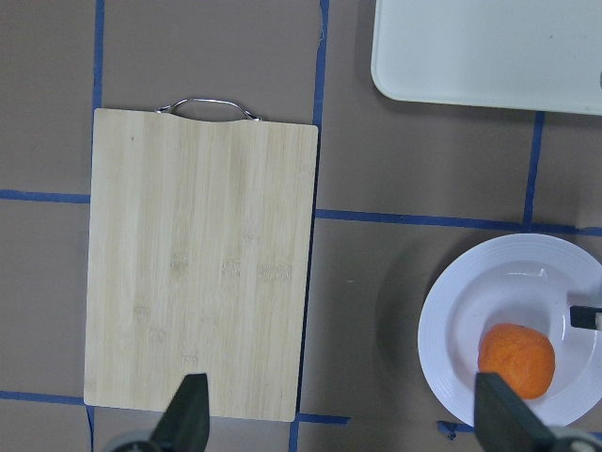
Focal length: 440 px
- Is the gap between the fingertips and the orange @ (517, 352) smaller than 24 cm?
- no
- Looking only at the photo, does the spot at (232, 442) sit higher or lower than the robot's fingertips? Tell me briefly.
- In the photo, the spot at (232, 442) appears lower than the robot's fingertips.
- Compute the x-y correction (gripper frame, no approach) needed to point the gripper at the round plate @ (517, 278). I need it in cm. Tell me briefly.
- The gripper should go 22.4 cm right and 3.2 cm down.
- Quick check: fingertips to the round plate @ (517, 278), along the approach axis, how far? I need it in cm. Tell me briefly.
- About 31.7 cm along the axis.
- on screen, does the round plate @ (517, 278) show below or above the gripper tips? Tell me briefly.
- The round plate @ (517, 278) appears above the gripper tips in the photo.
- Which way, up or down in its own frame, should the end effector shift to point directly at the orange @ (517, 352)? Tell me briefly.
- It's down in the gripper's frame.
